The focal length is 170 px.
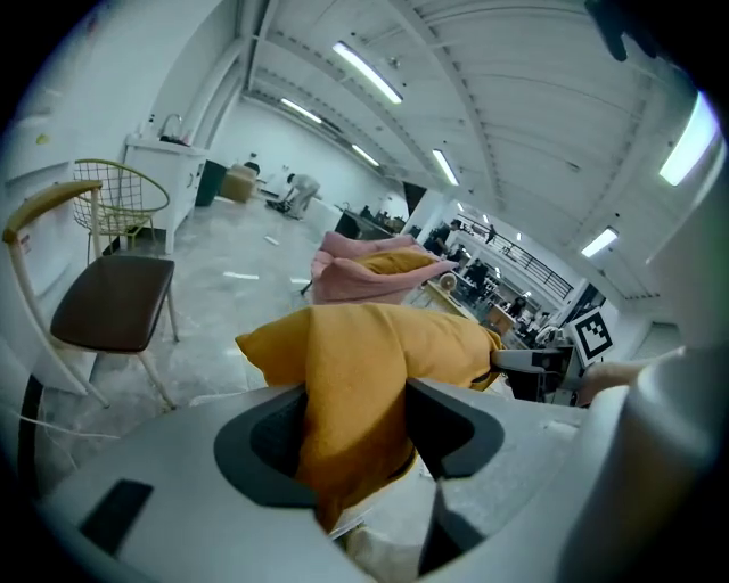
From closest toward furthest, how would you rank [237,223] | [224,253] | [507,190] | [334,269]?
1. [334,269]
2. [224,253]
3. [237,223]
4. [507,190]

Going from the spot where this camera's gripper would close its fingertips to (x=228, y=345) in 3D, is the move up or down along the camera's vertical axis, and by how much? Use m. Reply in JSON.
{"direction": "down", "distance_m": 0.216}

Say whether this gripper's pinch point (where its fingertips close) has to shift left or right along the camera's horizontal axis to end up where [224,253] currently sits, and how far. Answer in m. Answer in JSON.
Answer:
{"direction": "left", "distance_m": 1.283}

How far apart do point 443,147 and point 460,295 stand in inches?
136.86

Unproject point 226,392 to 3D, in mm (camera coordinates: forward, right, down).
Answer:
(542, -578, 419)

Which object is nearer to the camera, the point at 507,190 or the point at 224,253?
the point at 224,253

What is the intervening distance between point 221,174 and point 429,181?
4.911 m

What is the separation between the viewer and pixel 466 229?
14.224 feet

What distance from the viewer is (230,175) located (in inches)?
93.53

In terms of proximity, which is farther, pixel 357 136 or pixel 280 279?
pixel 357 136

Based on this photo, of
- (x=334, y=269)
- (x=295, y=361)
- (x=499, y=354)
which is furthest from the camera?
(x=334, y=269)

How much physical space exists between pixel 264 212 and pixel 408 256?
3.310 m

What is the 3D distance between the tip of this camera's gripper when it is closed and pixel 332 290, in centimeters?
77.8

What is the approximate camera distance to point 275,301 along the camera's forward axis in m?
1.183

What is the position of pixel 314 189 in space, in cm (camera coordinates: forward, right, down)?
(349.8, -112.6, -235.1)

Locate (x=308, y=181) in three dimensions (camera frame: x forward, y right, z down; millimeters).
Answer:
(3296, -1236, -2441)

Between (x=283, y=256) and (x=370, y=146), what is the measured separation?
462.7cm

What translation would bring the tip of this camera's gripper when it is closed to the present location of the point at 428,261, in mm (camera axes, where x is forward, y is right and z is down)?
(838, 364, -233)

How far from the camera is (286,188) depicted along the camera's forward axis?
13.553 feet

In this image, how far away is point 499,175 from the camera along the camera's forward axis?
238.2 cm

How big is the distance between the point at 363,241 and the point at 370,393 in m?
1.301

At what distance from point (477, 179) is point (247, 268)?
14.540ft

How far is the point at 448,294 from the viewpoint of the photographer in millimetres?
2514

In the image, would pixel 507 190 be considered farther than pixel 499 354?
Yes

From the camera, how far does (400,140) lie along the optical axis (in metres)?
3.105

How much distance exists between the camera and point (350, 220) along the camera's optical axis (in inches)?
96.93

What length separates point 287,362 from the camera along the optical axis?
97mm
